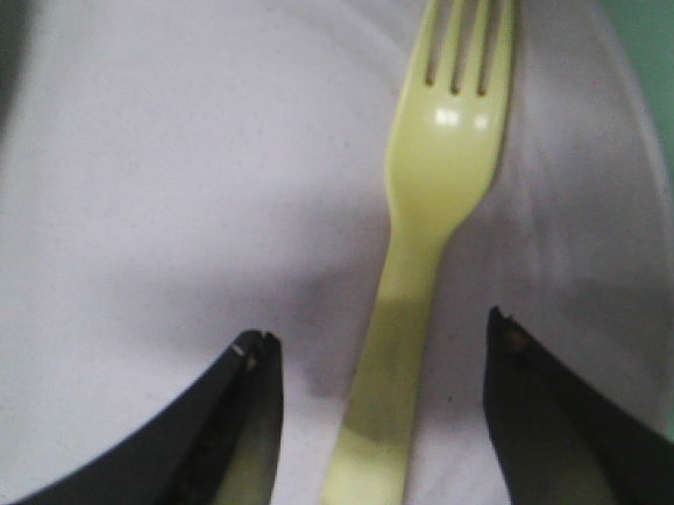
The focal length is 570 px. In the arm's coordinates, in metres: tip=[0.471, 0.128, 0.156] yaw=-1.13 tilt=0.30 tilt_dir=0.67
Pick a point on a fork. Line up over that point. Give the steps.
Fork: at (451, 115)
Where the gripper would land: (387, 343)
Error right in the picture ≈ 0.015 m
Error up in the picture ≈ 0.051 m
Picture right, in the arm's axes = (cos(yaw), sin(yaw)) = (cos(-1.13), sin(-1.13)) = (0.427, -0.904)
Picture up, in the arm's axes = (-sin(yaw), cos(yaw)) = (0.904, 0.427)
Move = error right × picture right + error up × picture up = 0.015 × (0.427, -0.904) + 0.051 × (0.904, 0.427) = (0.053, 0.008) m
New position = tip + move = (0.471, 0.128) + (0.053, 0.008) = (0.524, 0.136) m
Length of the move = √(0.053² + 0.008²) = 0.054 m
Lined up before moving (within 0.02 m)? 0.054 ≥ 0.02, so no
